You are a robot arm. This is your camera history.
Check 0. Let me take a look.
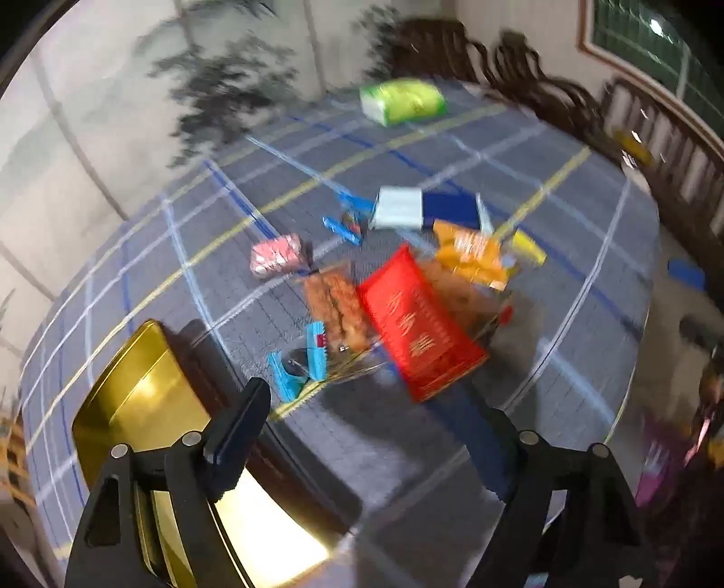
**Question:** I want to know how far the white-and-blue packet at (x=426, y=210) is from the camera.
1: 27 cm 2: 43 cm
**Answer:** 1

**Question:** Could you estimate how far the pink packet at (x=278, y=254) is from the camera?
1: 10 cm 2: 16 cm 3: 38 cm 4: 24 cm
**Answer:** 4

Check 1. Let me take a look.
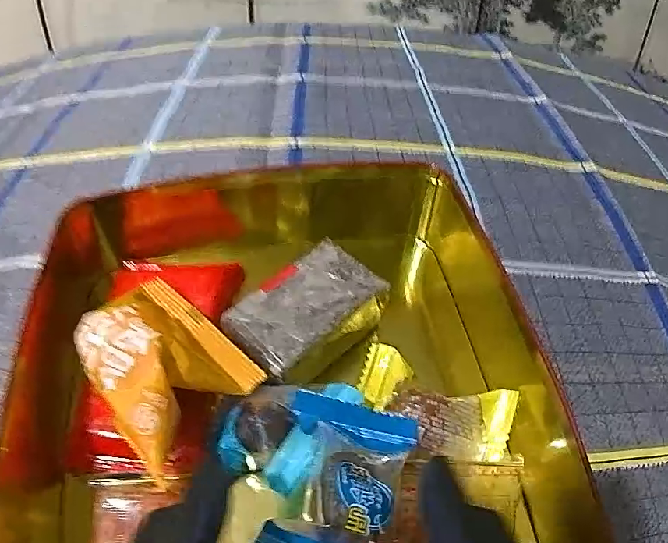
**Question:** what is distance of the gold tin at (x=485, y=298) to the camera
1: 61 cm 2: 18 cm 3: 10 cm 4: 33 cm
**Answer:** 2

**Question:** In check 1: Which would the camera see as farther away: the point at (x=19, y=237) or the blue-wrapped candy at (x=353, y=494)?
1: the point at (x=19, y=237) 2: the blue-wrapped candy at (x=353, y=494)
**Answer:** 1

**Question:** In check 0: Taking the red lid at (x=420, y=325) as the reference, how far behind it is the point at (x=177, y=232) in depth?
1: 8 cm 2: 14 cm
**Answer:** 2

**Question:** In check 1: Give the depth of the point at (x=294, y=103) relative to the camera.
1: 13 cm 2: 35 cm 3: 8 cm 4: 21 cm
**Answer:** 2

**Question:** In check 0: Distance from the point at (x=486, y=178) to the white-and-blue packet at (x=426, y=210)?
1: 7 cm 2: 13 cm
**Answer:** 2

